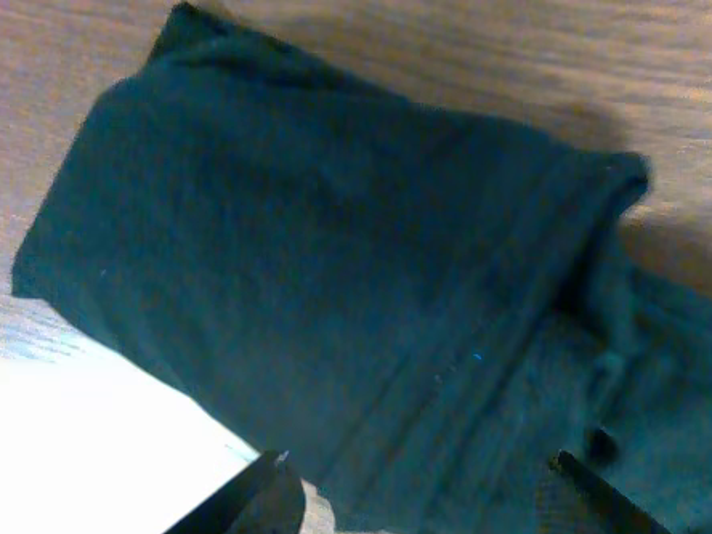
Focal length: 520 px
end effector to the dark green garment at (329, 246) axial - 2.9 in
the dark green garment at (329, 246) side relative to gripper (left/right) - left
